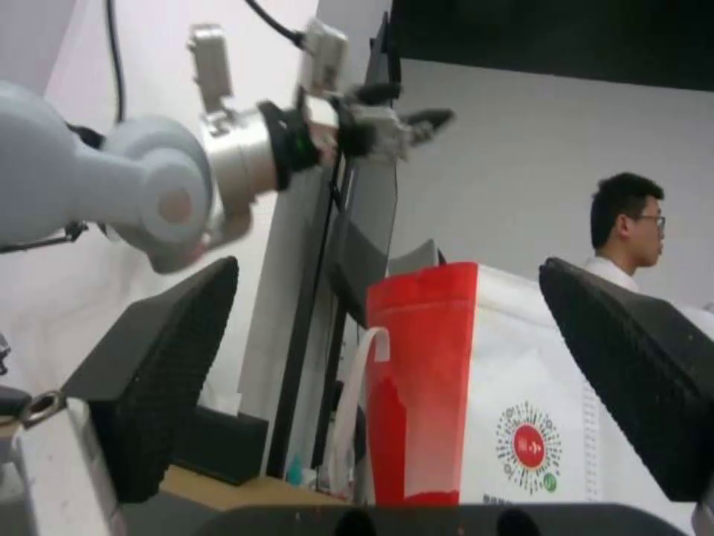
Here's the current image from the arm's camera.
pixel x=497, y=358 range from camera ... 28.8 cm.
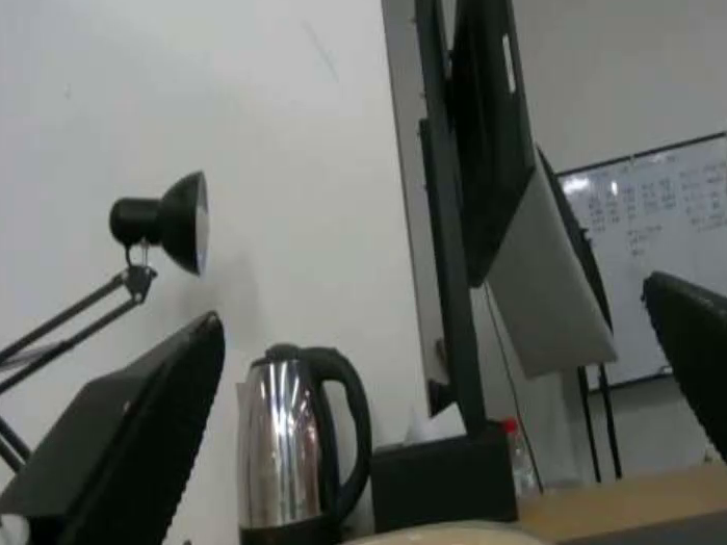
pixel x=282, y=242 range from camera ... 90.6 cm.
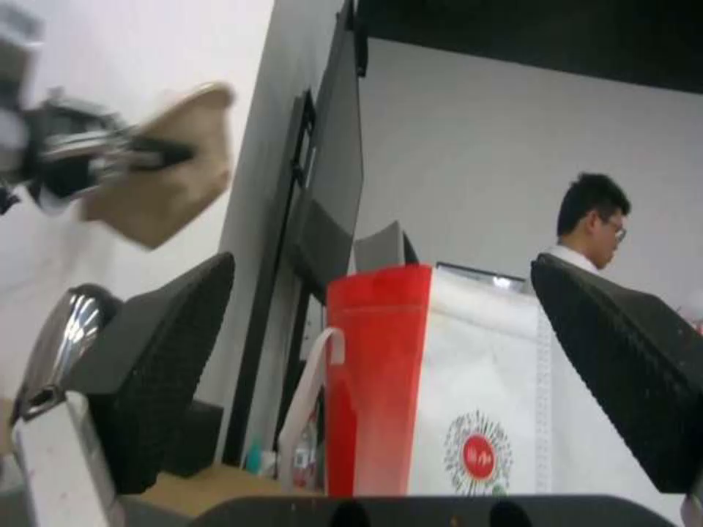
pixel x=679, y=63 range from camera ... 292.7 cm.
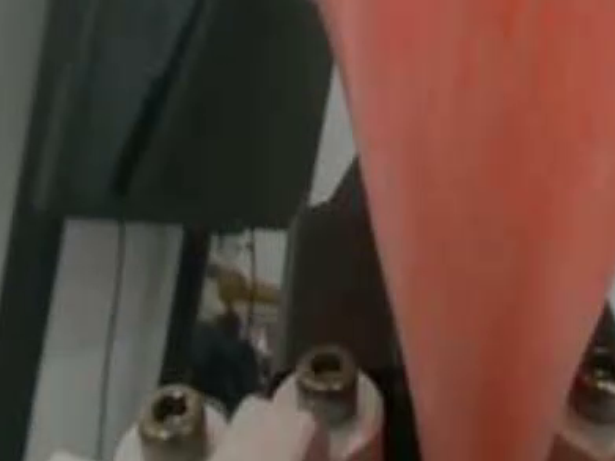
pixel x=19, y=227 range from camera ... 79.4 cm.
